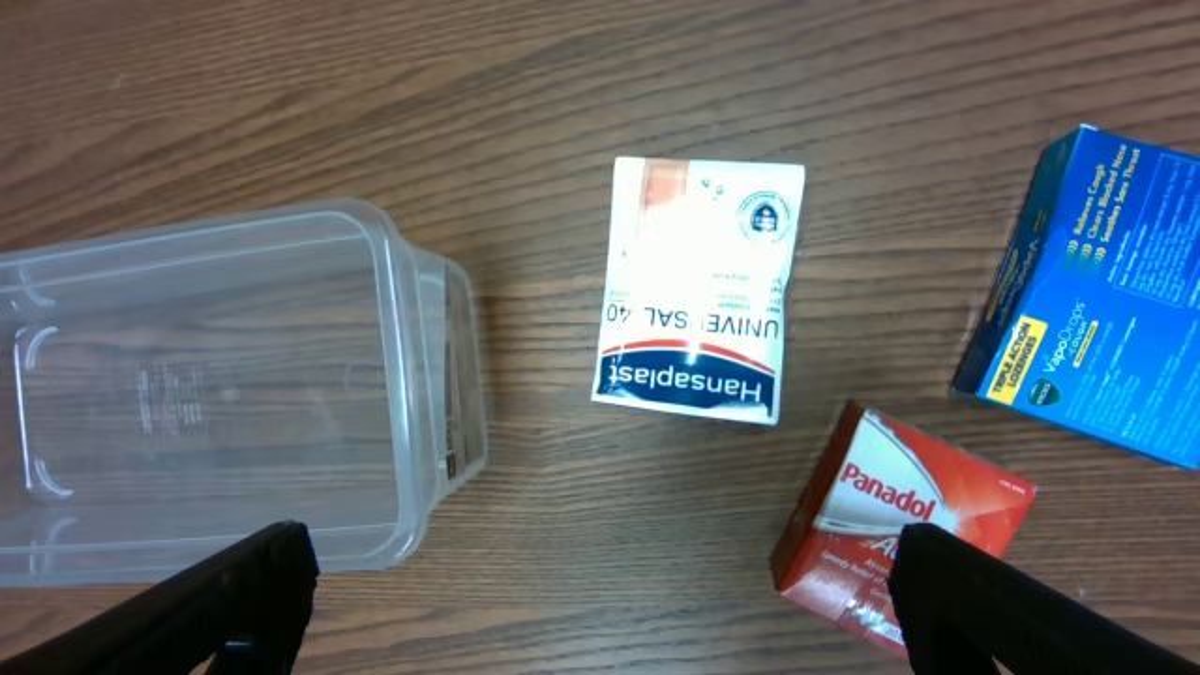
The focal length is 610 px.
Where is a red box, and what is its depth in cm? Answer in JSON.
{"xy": [897, 479], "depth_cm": 24.5}
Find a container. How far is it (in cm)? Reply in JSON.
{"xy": [244, 394], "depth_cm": 33.8}
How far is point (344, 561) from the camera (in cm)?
21.7
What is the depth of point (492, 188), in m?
0.31
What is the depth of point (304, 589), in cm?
9.4
